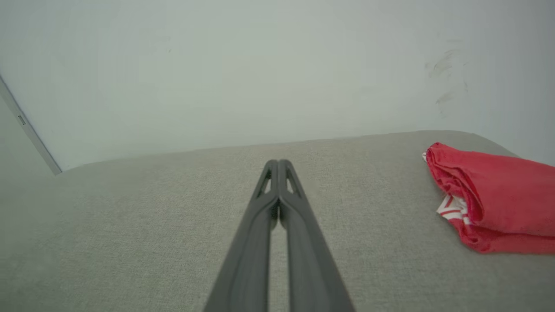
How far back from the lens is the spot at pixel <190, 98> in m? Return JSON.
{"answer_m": 0.659}
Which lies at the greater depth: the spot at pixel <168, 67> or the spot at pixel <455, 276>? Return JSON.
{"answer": "spot at pixel <168, 67>"}
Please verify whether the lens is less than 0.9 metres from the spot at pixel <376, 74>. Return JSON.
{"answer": true}
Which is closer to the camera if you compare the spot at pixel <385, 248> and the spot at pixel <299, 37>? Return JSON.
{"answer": "spot at pixel <385, 248>"}
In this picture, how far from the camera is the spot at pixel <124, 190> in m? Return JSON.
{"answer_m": 0.399}
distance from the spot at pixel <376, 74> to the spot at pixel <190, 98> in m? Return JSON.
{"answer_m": 0.542}
